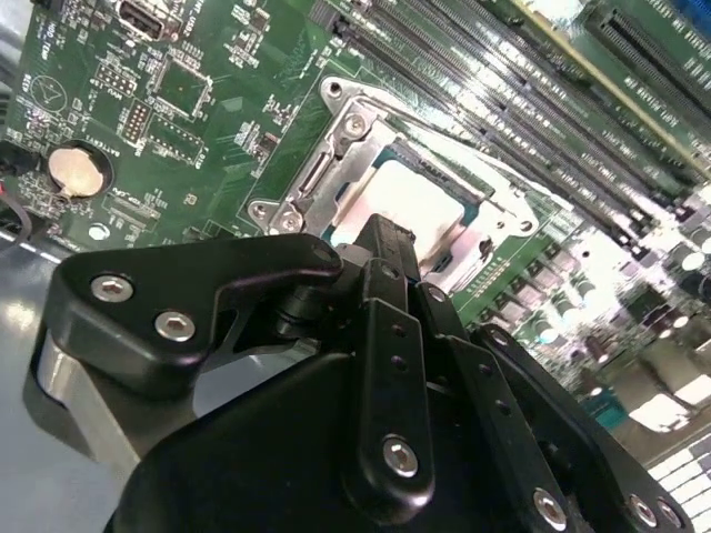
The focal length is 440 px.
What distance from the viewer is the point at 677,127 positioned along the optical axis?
161 millimetres

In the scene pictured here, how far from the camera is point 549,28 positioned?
0.14m

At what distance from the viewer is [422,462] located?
6.6 cm

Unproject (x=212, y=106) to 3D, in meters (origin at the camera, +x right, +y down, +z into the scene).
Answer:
(-0.051, -0.057, 0.160)

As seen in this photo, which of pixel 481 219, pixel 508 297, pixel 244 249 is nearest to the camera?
pixel 244 249

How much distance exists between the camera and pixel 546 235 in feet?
0.61

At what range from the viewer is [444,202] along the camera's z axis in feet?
0.56

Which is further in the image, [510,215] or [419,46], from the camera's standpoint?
[510,215]

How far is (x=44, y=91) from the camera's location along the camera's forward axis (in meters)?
0.16

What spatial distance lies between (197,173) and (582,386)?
214 millimetres

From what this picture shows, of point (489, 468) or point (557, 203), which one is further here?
point (557, 203)

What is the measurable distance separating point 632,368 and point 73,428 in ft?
0.75

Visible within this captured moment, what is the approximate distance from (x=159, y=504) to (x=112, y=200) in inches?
6.21

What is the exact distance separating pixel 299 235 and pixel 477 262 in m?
0.09

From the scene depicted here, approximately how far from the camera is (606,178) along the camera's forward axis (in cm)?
17.0

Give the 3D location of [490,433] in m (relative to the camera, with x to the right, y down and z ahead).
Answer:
(0.025, 0.031, 0.079)

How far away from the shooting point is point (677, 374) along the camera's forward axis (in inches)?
7.71

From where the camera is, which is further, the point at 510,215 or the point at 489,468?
the point at 510,215

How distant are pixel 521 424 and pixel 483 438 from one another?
1.1 centimetres

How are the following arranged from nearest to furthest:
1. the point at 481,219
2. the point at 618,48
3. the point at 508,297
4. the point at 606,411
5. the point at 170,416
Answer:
the point at 170,416, the point at 618,48, the point at 481,219, the point at 508,297, the point at 606,411

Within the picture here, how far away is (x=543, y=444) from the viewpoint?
103mm

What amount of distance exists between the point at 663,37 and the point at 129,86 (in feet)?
0.61

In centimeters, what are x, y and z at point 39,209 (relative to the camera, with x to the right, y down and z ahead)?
(-13.1, -2.2, 18.1)
